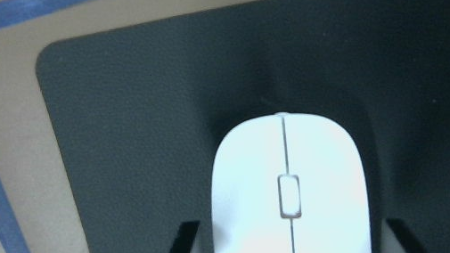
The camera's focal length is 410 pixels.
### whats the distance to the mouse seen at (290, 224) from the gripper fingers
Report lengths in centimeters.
My estimate: 1.0 cm.

